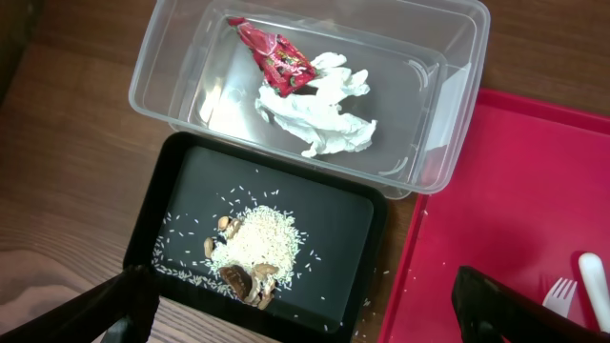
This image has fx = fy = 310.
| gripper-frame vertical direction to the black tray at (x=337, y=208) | down |
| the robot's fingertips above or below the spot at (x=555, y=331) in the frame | above |
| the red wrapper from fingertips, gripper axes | 0.8 inches left, 0.9 inches up, 12.2 inches forward |
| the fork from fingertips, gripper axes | 10.8 inches right, 7.8 inches down, 6.6 inches forward |
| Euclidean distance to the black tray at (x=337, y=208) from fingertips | 11.0 inches |
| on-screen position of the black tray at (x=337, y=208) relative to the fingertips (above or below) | above |
